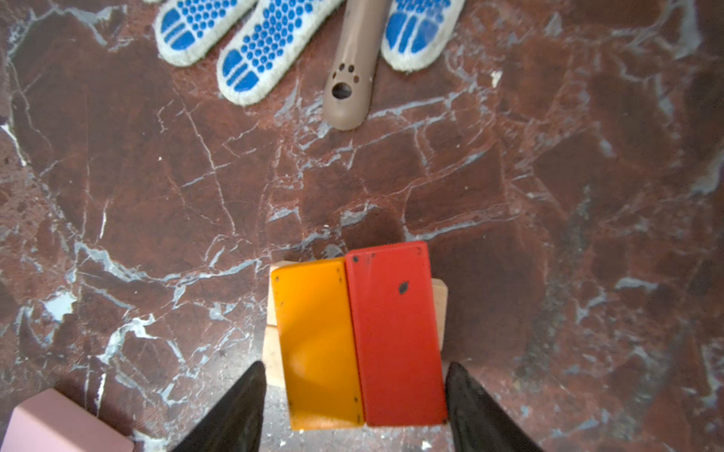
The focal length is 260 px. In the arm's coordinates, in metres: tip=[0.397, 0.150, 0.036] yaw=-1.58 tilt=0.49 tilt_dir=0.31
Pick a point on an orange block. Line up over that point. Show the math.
Orange block: at (313, 340)
Going straight down, the gripper lands at: (350, 373)
Gap right in the picture ≈ -0.013 m
Gap up in the picture ≈ 0.012 m
Picture right, in the arm's axes = (cos(yaw), sin(yaw)) = (cos(-1.58), sin(-1.58)) = (-0.009, -1.000)
Picture up, in the arm's axes = (-sin(yaw), cos(yaw)) = (1.000, -0.009)
Move = gap right * picture right + gap up * picture up = -0.013 * (-0.009, -1.000) + 0.012 * (1.000, -0.009) = (0.012, 0.013) m
Goal = tip + move = (0.397, 0.150) + (0.012, 0.013) = (0.409, 0.163) m
Distance to move = sqrt(0.012^2 + 0.013^2) = 0.018 m
Lined up before the move (within 0.02 m)? 0.018 < 0.02, so yes
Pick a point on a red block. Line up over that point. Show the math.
Red block: at (391, 332)
Going straight down, the gripper lands at: (350, 373)
Gap right in the picture ≈ 0.016 m
Gap up in the picture ≈ 0.016 m
Picture right, in the arm's axes = (cos(yaw), sin(yaw)) = (cos(-1.58), sin(-1.58)) = (-0.009, -1.000)
Picture up, in the arm's axes = (-sin(yaw), cos(yaw)) = (1.000, -0.009)
Move = gap right * picture right + gap up * picture up = 0.016 * (-0.009, -1.000) + 0.016 * (1.000, -0.009) = (0.016, -0.016) m
Goal = tip + move = (0.397, 0.150) + (0.016, -0.016) = (0.413, 0.134) m
Distance to move = sqrt(0.016^2 + (-0.016)^2) = 0.023 m
Lined up before the move (within 0.02 m)? 0.023 >= 0.02, so no
